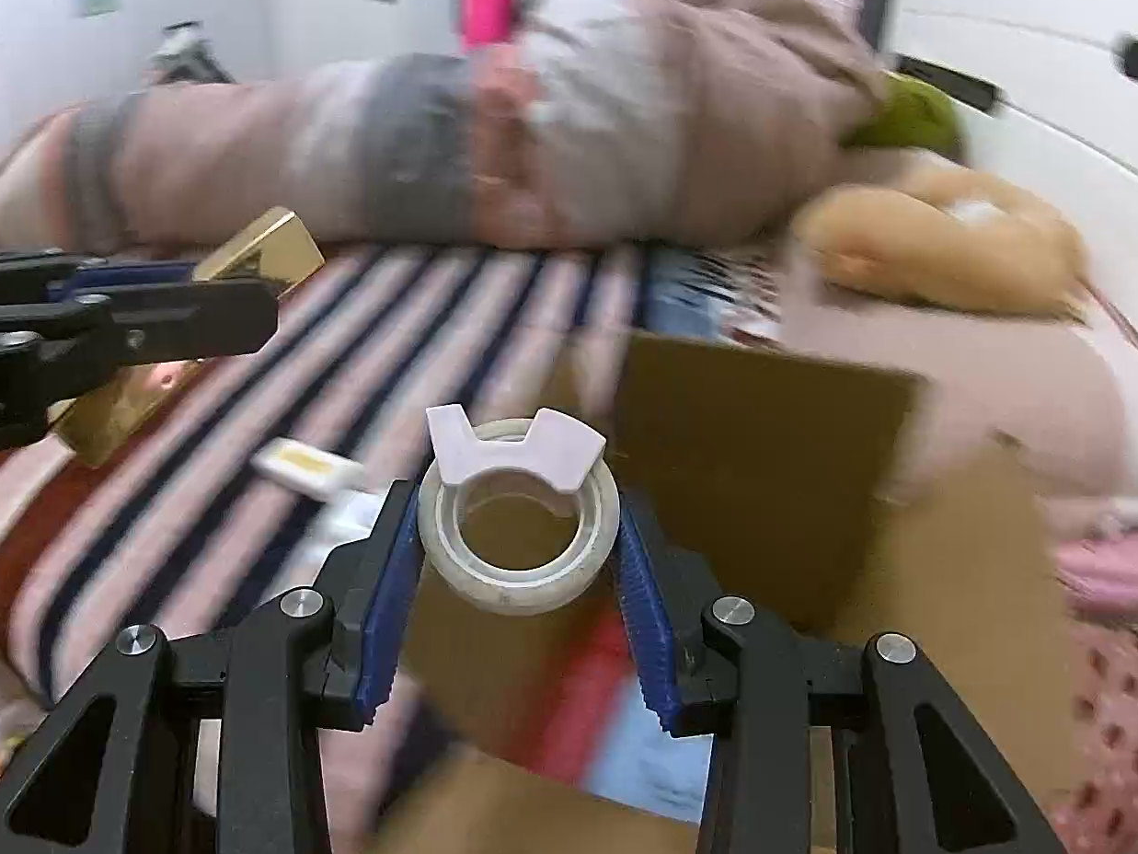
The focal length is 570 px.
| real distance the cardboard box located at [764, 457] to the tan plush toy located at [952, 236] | 355 mm |
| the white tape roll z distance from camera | 99 mm |
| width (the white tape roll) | 39 mm |
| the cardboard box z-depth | 224 mm |
